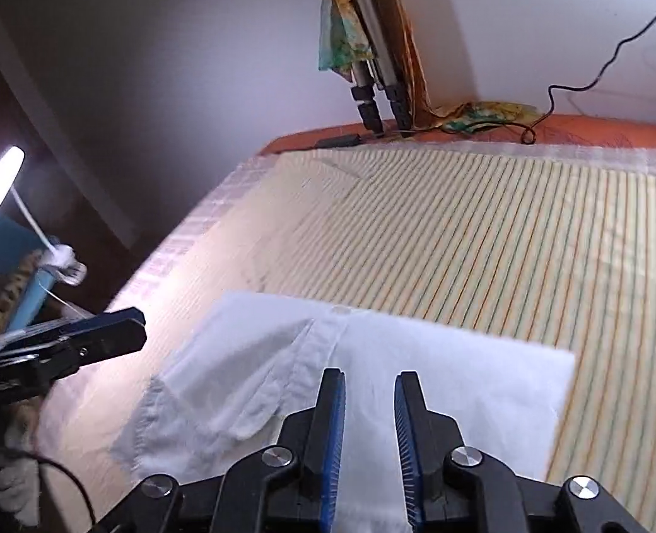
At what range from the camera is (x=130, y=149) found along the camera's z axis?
1.084 metres

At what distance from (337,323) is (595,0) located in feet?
1.316

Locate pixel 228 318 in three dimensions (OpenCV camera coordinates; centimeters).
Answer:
(-7.7, 4.0, 29.1)

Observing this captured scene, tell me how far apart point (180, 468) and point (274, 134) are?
618 millimetres

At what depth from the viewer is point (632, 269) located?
0.205 metres

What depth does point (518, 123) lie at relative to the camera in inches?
15.08

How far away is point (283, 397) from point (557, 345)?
0.552ft

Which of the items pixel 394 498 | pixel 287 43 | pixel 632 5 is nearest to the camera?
pixel 394 498

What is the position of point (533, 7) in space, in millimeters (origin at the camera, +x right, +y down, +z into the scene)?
(210, -281, 301)

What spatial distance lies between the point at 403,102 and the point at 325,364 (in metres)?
0.350

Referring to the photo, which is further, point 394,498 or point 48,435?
point 48,435

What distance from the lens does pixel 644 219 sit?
225 mm

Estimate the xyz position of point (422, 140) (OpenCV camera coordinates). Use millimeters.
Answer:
(112, -154, 445)

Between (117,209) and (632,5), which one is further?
(117,209)

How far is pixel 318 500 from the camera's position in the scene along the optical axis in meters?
0.066

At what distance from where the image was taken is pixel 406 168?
1.338ft

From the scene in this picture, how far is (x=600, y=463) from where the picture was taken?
5.52 inches

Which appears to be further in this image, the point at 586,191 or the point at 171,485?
the point at 586,191

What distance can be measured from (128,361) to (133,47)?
2.402ft

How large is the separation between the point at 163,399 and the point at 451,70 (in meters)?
0.472

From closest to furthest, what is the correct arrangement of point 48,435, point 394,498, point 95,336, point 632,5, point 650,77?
1. point 394,498
2. point 95,336
3. point 632,5
4. point 650,77
5. point 48,435

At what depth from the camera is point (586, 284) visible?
0.217m

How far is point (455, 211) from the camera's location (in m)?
0.326
